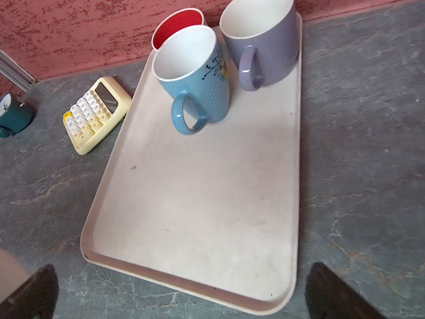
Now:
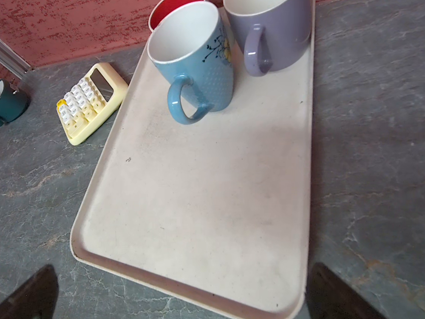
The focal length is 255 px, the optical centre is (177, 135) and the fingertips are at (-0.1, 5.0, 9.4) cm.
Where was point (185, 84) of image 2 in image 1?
[187, 99]
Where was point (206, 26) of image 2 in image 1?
[205, 48]
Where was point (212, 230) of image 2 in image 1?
[212, 230]
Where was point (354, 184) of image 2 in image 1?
[337, 186]
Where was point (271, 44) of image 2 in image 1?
[263, 62]
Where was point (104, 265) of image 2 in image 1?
[113, 265]
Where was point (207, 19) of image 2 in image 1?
[205, 41]
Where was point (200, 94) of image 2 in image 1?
[200, 107]
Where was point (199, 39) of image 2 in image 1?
[199, 60]
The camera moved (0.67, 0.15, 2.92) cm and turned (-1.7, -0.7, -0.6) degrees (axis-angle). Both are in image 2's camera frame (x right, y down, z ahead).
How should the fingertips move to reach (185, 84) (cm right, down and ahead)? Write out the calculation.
Match in image 1: (187, 99)
Lens distortion: small
Corrected for the turn = (187, 99) rotated by (1.7, 0.7, 0.6) degrees = (191, 91)
Parallax in y = 91 - 84 = 7 px, too small to triangulate
Depth by eye ~ 25.5 cm
Right of the camera ~ 0.7 cm
Down from the camera ~ -4.7 cm
Offset = (right, down, depth) - fingertips = (0.7, -4.7, 25.5) - (-0.1, 5.0, 9.4) = (0.8, -9.7, 16.1) cm
Would closing now pinch that exact spot? no
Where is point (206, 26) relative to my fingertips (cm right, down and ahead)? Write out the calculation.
Match in image 1: (205, 48)
Lens distortion: small, but non-square pixels can throw off triangulation
Depth by eye ~ 28.1 cm
Right of the camera ~ 3.1 cm
Down from the camera ~ -11.2 cm
Offset = (right, down, depth) - fingertips = (3.1, -11.2, 28.1) - (-0.1, 5.0, 9.4) = (3.2, -16.2, 18.7) cm
Would closing now pinch that exact spot? no
